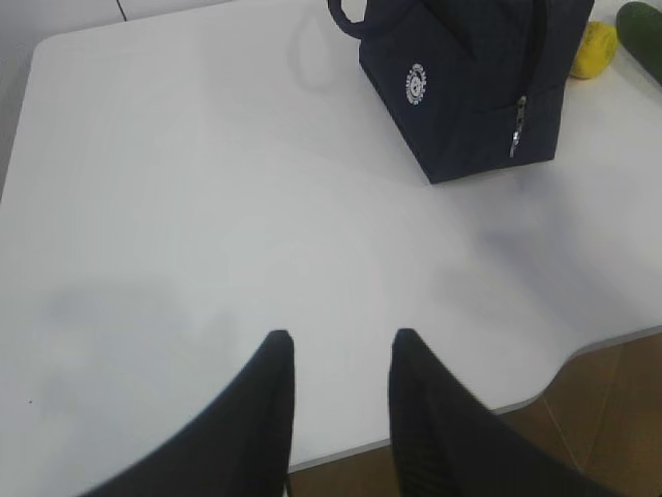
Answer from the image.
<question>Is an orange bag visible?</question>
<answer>No.</answer>
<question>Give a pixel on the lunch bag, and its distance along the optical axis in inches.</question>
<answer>(472, 84), 15.1in</answer>
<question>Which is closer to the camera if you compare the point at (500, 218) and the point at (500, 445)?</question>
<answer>point at (500, 445)</answer>
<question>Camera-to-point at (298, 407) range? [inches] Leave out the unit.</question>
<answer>13.8</answer>
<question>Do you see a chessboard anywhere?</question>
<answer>No.</answer>
